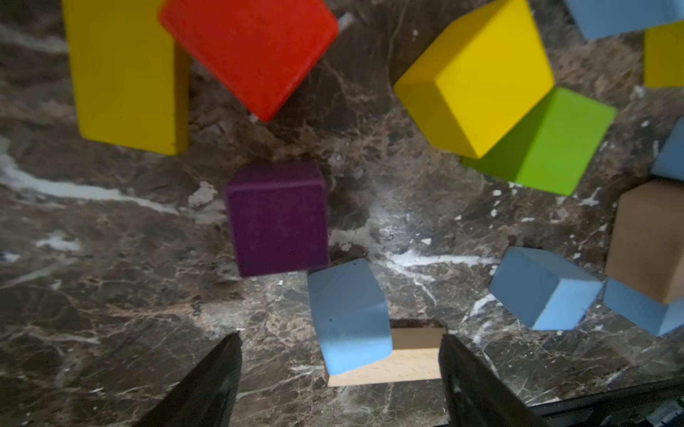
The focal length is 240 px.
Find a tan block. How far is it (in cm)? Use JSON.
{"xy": [410, 360], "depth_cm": 13.4}
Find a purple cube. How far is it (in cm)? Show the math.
Position in the image: (277, 217)
Endpoints: (229, 223), (327, 211)
Span in pixels = √((327 − 229)² + (223 − 211)²) = 99 px
Physical span ≈ 2.9 cm
Distance = focal length × physical span / span in pixels = 240 × 2.9 / 99 = 7.0 cm
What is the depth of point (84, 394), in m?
0.116
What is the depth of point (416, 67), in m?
0.084
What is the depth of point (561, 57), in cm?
10.2
